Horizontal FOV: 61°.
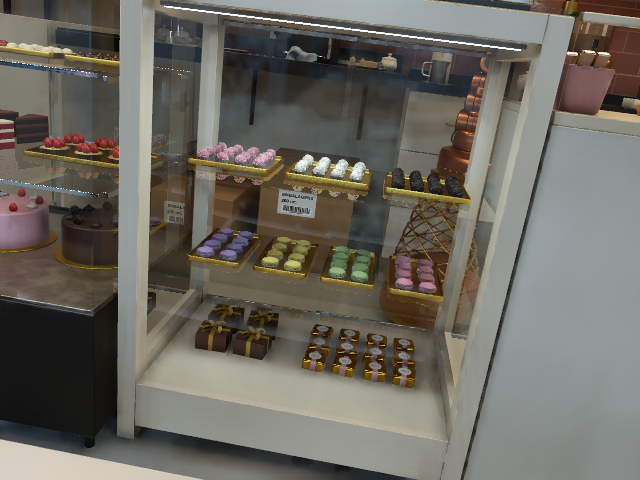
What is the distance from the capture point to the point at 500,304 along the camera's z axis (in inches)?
44.15

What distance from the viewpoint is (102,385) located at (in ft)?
4.176

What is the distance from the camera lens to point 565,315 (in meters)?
1.126

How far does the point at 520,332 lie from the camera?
1150 mm

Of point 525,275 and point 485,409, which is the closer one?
point 525,275

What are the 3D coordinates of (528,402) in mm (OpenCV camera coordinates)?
(455, 355, 1195)

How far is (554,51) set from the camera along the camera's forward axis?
97.0cm

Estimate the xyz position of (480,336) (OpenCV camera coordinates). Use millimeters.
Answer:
(337, 202, 1148)

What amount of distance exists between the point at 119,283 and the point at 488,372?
0.840m

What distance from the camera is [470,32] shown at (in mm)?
979

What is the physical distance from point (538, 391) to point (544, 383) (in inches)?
0.90

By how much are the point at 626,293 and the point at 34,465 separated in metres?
1.129

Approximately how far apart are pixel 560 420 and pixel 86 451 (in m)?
1.085

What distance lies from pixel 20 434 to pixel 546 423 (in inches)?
48.24

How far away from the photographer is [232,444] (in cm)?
137.4

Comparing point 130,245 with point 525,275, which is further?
point 130,245

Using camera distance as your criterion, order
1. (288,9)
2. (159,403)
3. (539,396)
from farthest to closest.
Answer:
(159,403) → (539,396) → (288,9)

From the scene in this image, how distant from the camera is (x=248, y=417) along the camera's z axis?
1286mm

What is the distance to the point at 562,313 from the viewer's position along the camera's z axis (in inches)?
44.32

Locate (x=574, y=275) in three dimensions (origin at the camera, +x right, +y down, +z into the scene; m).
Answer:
(0.511, 0.071, 1.099)

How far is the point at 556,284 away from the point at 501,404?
0.299 meters

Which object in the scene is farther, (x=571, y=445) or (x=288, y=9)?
(x=571, y=445)

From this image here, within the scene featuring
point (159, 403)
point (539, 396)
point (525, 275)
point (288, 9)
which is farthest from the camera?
point (159, 403)
